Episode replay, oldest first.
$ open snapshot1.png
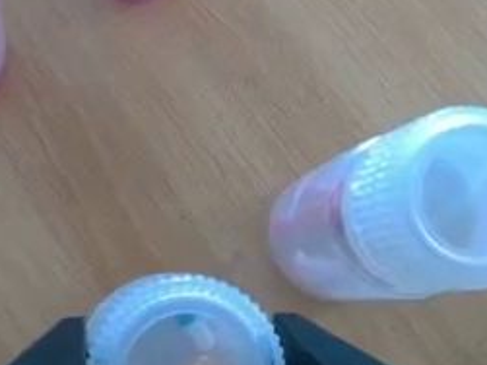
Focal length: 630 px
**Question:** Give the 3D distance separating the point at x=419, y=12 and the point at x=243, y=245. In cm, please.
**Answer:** It's about 8.4 centimetres.

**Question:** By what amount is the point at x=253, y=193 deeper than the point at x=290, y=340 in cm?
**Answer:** It's 7.3 centimetres deeper.

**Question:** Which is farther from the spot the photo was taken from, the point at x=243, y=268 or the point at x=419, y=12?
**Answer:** Looks like the point at x=419, y=12.

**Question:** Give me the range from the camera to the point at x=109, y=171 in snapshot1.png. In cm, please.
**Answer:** Roughly 15.9 centimetres from the viewpoint.

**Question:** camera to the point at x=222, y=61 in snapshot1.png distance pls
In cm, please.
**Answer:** 17.3 centimetres.

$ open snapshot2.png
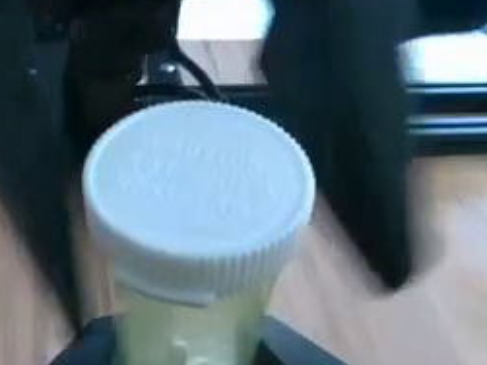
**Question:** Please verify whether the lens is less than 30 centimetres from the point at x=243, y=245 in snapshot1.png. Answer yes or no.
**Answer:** yes

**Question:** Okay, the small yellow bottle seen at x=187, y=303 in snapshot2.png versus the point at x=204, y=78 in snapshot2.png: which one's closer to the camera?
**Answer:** The small yellow bottle seen at x=187, y=303 in snapshot2.png, by the look of it.

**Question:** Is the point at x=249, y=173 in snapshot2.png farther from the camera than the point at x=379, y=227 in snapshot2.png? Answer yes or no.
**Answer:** no

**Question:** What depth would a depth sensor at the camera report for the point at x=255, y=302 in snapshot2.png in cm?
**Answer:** Looks like 8.3 centimetres.

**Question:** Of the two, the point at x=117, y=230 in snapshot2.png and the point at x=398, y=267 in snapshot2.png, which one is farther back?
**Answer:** The point at x=398, y=267 in snapshot2.png is the more distant one.

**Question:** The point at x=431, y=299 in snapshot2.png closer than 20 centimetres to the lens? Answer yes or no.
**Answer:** no

